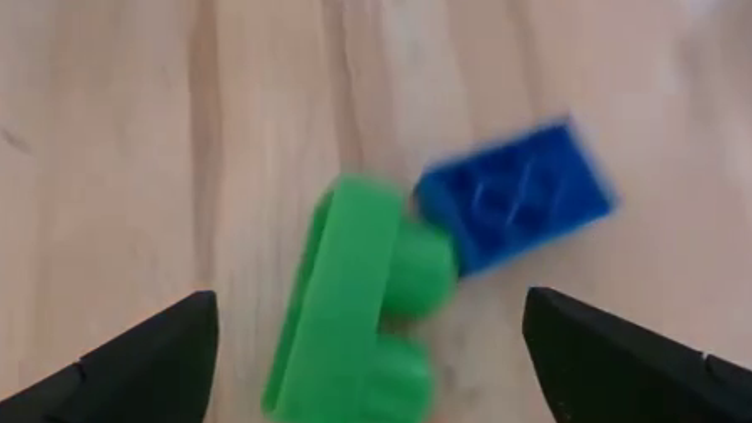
Are the gripper's fingertips right or left of the blue brick at column 514, row 193 from this viewpoint? Format: JSON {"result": "left"}
Toward which side of the frame must the blue brick at column 514, row 193 be moved to get to the green brick at column 361, row 313? Say left or right. Format: JSON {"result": "left"}
Where is the blue brick at column 514, row 193 vertically in the frame compared to the green brick at column 361, row 313, up or down? Format: JSON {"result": "up"}
